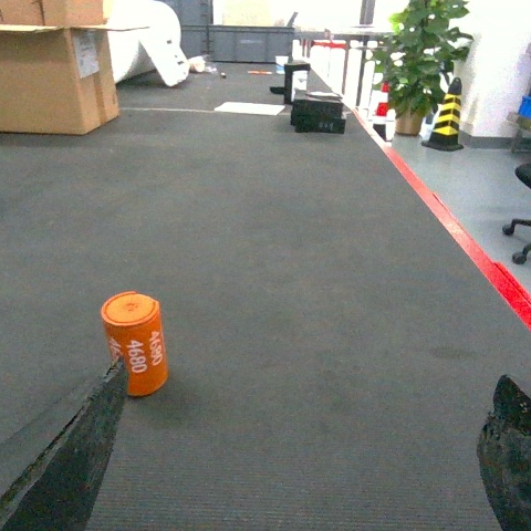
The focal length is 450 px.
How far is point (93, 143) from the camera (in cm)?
107.9
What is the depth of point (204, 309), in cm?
49.5
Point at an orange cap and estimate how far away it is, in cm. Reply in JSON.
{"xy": [136, 342], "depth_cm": 34.9}
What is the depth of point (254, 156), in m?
1.011
